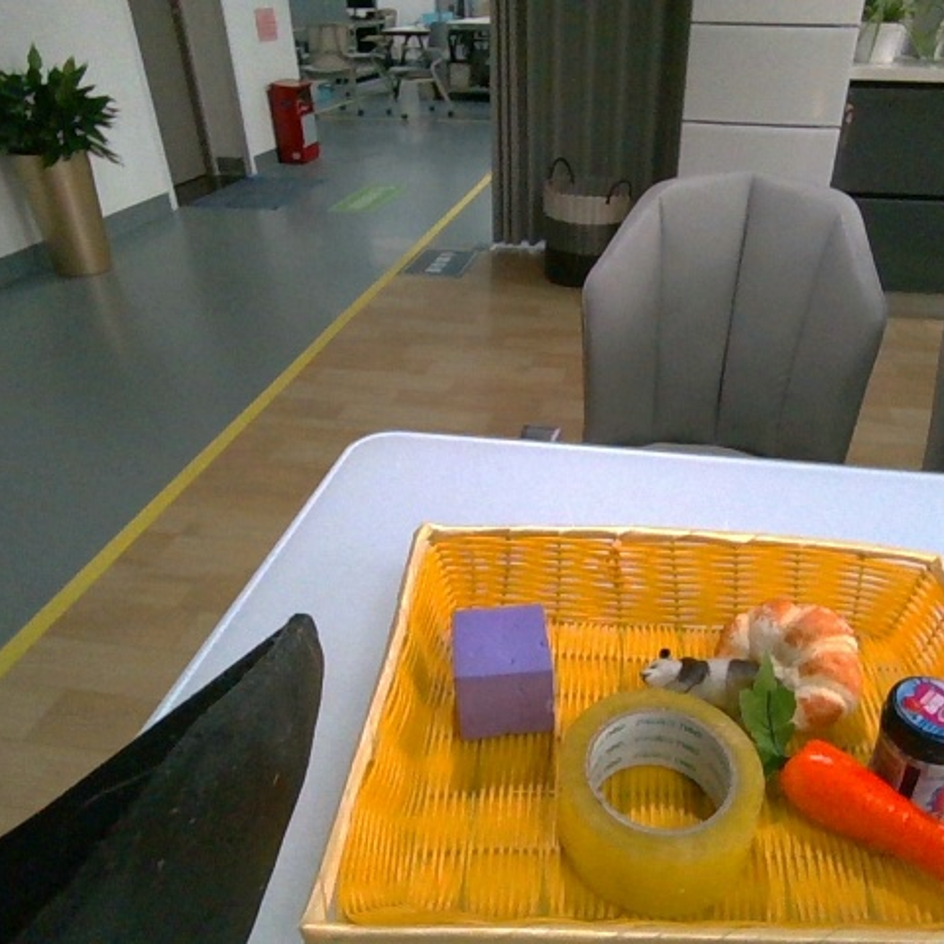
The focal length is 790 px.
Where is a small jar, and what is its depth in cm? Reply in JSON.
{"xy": [919, 738], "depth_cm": 40.8}
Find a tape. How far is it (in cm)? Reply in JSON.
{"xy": [661, 799], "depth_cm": 46.1}
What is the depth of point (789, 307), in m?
1.078
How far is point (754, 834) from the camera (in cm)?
43.6
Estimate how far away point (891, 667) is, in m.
0.554
